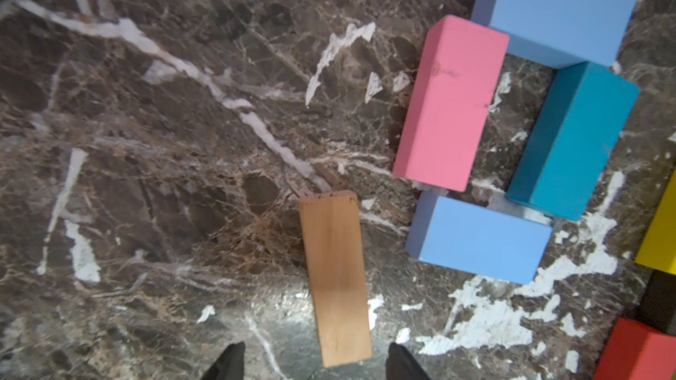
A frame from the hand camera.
If I drew a straight line from the tan brick near x=334, y=276 to the marble table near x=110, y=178, how long would it be?
[A] 20.8 centimeters [B] 10.3 centimeters
=> B
I'd like to know the width of the tan brick.
[A] 1.1 centimeters [B] 2.5 centimeters
=> B
How long is the tan brick, as best you can tell?
[A] 4.9 centimeters [B] 7.6 centimeters [C] 3.1 centimeters
=> B
